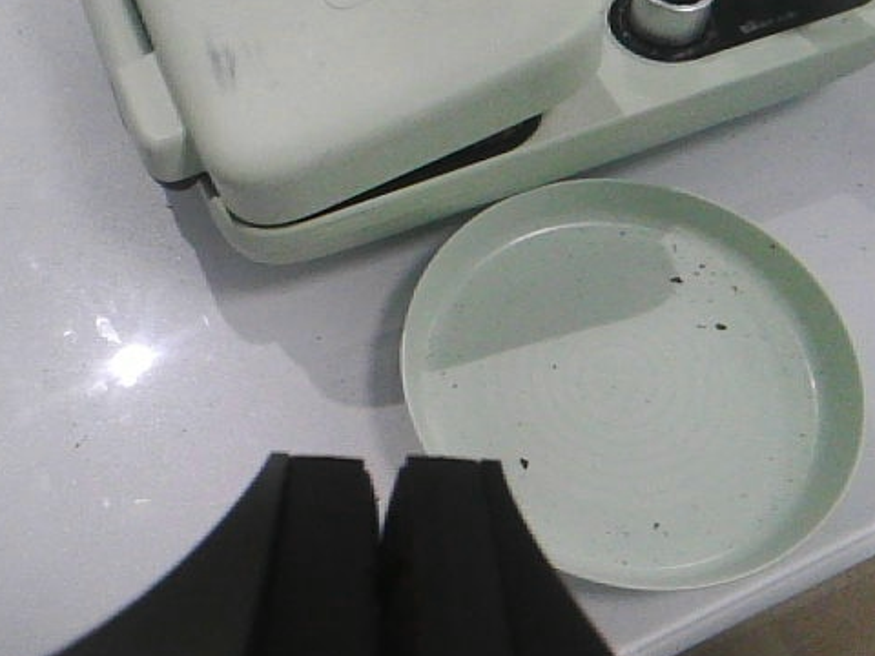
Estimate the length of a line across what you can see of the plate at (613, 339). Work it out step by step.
Real size ≈ 18.5 cm
Edges: (467, 226), (811, 531)
Size in the image = √((811 − 467)² + (531 − 226)²) = 460 px
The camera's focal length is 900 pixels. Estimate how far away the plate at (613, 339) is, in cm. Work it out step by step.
Depth = focal length × real size ÷ size in the image = 900 × 18.5 ÷ 460 = 36.2 cm
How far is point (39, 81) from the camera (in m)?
0.482
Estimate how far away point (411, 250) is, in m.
0.425
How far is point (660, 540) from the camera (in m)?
0.355
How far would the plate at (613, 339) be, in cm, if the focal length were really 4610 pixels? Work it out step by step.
Depth = focal length × real size ÷ size in the image = 4610 × 18.5 ÷ 460 = 185.4 cm
